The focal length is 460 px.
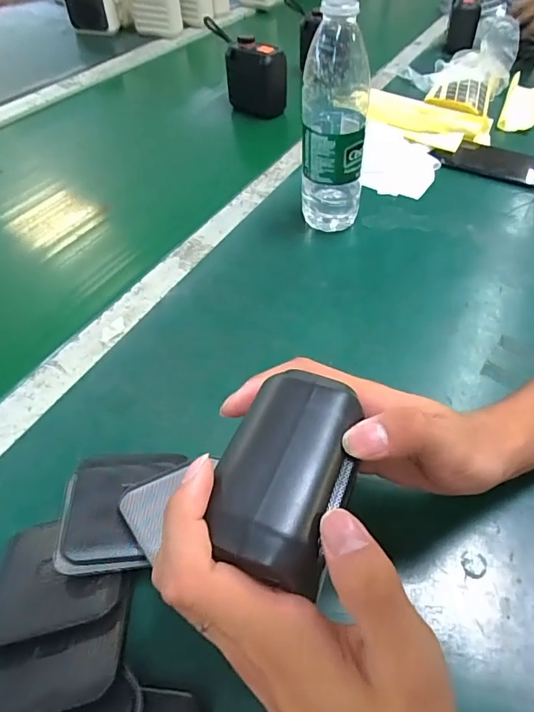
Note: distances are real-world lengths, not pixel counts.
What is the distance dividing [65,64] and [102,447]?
89.4cm

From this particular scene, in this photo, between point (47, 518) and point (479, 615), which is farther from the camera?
point (47, 518)

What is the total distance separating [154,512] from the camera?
12.18 inches

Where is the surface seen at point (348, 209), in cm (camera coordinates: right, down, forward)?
(9.2, -16.4, 49.6)

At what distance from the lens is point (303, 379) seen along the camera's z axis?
0.757 ft

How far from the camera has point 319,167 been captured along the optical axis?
0.447 meters

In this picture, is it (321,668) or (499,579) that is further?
(499,579)

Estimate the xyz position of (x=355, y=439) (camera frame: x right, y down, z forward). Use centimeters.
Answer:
(4.0, 3.5, 20.4)

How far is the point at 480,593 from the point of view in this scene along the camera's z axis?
0.282 m

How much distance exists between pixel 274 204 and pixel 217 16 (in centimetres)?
73.1

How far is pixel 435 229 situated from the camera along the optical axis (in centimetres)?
50.1

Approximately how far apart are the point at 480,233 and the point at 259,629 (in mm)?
462

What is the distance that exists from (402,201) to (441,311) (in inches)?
7.19

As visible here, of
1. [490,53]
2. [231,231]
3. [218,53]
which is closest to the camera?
[231,231]

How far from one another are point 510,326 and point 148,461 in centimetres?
32.3

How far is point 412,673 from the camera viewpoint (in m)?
0.163

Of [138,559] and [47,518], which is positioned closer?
[138,559]

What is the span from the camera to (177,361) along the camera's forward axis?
0.413m

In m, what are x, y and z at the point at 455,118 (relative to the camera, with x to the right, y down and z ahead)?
(0.273, -0.345, 0.619)

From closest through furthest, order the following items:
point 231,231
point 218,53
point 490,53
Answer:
1. point 231,231
2. point 490,53
3. point 218,53

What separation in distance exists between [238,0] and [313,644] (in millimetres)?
1262

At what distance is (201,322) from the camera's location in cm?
43.0

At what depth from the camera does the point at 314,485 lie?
0.197m
